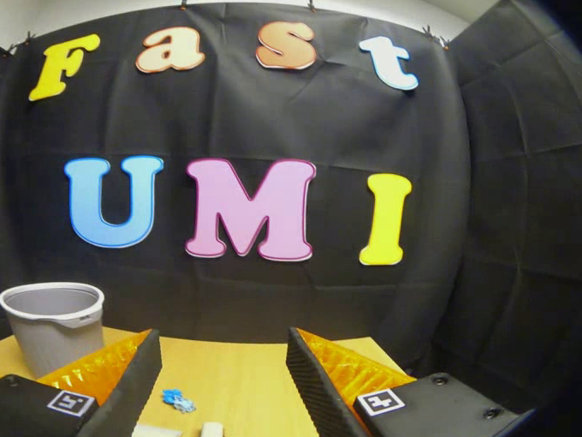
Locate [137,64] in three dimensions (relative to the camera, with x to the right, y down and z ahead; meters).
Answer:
(-0.502, -0.636, 0.719)

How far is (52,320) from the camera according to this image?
0.277 metres

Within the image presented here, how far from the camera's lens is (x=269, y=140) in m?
0.794

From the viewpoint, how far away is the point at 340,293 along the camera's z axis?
0.857m

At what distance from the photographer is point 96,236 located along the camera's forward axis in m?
0.713

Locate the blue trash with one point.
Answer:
(178, 400)

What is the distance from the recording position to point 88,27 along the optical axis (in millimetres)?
665

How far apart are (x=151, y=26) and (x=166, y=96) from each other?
1.359 feet

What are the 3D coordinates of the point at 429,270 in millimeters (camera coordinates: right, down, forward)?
(525, 209, 913)

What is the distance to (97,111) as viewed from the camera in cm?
69.6

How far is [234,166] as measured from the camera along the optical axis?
2.556 feet

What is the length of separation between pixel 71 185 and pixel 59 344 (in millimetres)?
653

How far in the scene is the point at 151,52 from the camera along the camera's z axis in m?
0.730

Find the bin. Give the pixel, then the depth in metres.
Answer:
(52, 322), 0.281 metres

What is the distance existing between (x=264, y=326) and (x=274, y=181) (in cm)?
51.5

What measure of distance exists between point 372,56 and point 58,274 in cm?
149.0
